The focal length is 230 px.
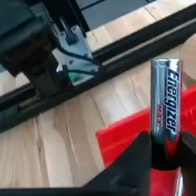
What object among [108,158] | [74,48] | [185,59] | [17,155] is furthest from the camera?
[74,48]

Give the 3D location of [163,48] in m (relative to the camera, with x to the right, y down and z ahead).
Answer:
(0.116, -0.088, 0.390)

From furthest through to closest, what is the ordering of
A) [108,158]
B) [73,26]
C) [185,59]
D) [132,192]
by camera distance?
[73,26] > [185,59] > [108,158] > [132,192]

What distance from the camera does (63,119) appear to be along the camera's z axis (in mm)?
389

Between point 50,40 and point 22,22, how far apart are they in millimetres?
47

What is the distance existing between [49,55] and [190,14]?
267 millimetres

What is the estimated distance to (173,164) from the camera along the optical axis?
0.09 meters

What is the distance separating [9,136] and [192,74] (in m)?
0.31

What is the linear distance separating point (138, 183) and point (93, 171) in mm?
256

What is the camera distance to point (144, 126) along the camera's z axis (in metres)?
0.21

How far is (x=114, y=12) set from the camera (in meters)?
2.44

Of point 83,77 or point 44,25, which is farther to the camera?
point 83,77

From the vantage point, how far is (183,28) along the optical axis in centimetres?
39.1

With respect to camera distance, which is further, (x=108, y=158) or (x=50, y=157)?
(x=50, y=157)

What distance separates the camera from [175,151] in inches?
3.71

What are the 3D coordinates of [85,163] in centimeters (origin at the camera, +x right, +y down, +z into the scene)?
(-1.6, 8.8, 31.7)

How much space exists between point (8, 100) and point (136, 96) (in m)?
0.24

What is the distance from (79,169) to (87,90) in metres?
0.14

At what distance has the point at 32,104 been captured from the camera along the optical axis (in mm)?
416

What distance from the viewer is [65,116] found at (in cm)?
39.1

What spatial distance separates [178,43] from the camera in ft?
1.27

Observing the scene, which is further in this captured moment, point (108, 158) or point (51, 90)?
point (51, 90)

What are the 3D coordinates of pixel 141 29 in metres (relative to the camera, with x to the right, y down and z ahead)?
(0.085, -0.133, 0.430)
